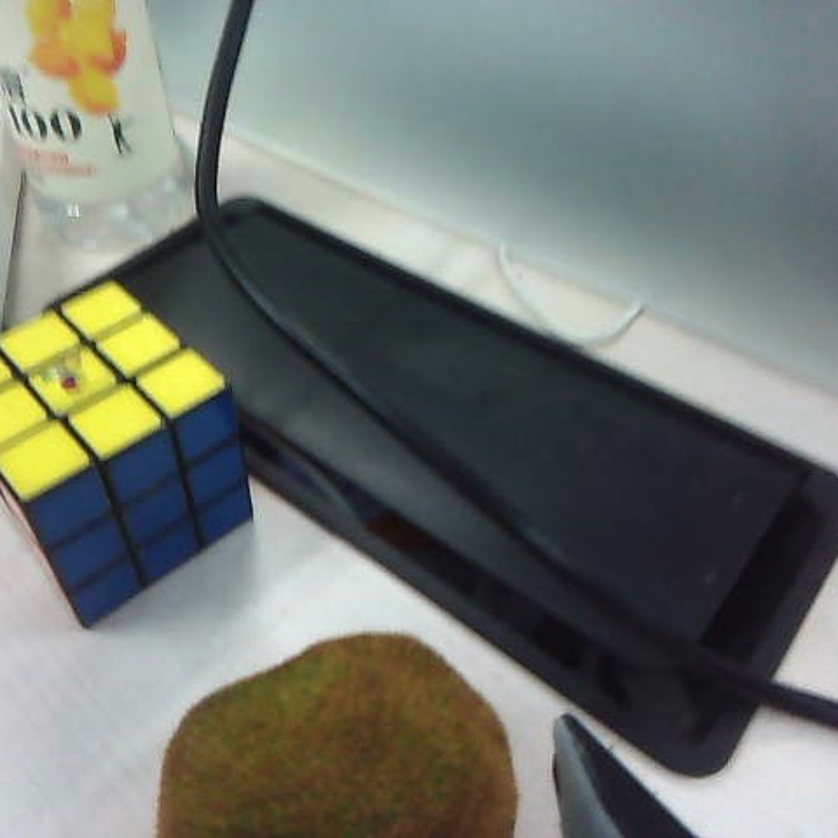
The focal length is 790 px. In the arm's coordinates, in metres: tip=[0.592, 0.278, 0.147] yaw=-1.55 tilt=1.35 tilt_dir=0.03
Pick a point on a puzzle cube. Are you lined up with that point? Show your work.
Puzzle cube: pixel (98, 446)
Spot straight below the gripper: below the image
Offset right in the image ≈ -0.044 m
Offset up in the image ≈ 0.082 m
Image right, in the arm's axes = (cos(yaw), sin(yaw)) = (cos(-1.55), sin(-1.55)) = (0.021, -1.000)
Image up, in the arm's axes = (-sin(yaw), cos(yaw)) = (1.000, 0.021)
Move = offset right × image right + offset up × image up = -0.044 × (0.021, -1.000) + 0.082 × (1.000, 0.021) = (0.081, 0.046) m
Goal = tip + move = (0.592, 0.278) + (0.081, 0.046) = (0.673, 0.324) m
Length of the move = √(0.081² + 0.046²) = 0.093 m
Lined up (within 0.02 m)? 0.093 ≥ 0.02, so no
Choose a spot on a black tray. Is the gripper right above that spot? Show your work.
Black tray: pixel (515, 454)
Spot straight below the gripper: below the image
Offset right in the image ≈ 0.064 m
Offset up in the image ≈ 0.123 m
Image right, in the arm's axes = (cos(yaw), sin(yaw)) = (cos(-1.55), sin(-1.55)) = (0.021, -1.000)
Image up, in the arm's axes = (-sin(yaw), cos(yaw)) = (1.000, 0.021)
Move = offset right × image right + offset up × image up = 0.064 × (0.021, -1.000) + 0.123 × (1.000, 0.021) = (0.124, -0.061) m
Goal = tip + move = (0.592, 0.278) + (0.124, -0.061) = (0.716, 0.217) m
Length of the move = √(0.124² + (-0.061)²) = 0.138 m
Lined up (within 0.02 m)? 0.138 ≥ 0.02, so no
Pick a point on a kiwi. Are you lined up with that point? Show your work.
Kiwi: pixel (341, 742)
Spot straight below the gripper: below the image
Offset right in the image ≈ 0.011 m
Offset up in the image ≈ 0.018 m
Image right, in the arm's axes = (cos(yaw), sin(yaw)) = (cos(-1.55), sin(-1.55)) = (0.021, -1.000)
Image up, in the arm's axes = (-sin(yaw), cos(yaw)) = (1.000, 0.021)
Move = offset right × image right + offset up × image up = 0.011 × (0.021, -1.000) + 0.018 × (1.000, 0.021) = (0.018, -0.011) m
Goal = tip + move = (0.592, 0.278) + (0.018, -0.011) = (0.610, 0.267) m
Length of the move = √(0.018² + (-0.011)²) = 0.021 m
Lined up (within 0.02 m)? 0.021 ≥ 0.02, so no
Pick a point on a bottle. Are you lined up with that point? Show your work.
Bottle: pixel (88, 105)
Spot straight below the gripper: below the image
Offset right in the image ≈ -0.078 m
Offset up in the image ≈ 0.238 m
Image right, in the arm's axes = (cos(yaw), sin(yaw)) = (cos(-1.55), sin(-1.55)) = (0.021, -1.000)
Image up, in the arm's axes = (-sin(yaw), cos(yaw)) = (1.000, 0.021)
Move = offset right × image right + offset up × image up = -0.078 × (0.021, -1.000) + 0.238 × (1.000, 0.021) = (0.236, 0.083) m
Goal = tip + move = (0.592, 0.278) + (0.236, 0.083) = (0.828, 0.361) m
Length of the move = √(0.236² + 0.083²) = 0.250 m
Lined up (within 0.02 m)? 0.250 ≥ 0.02, so no
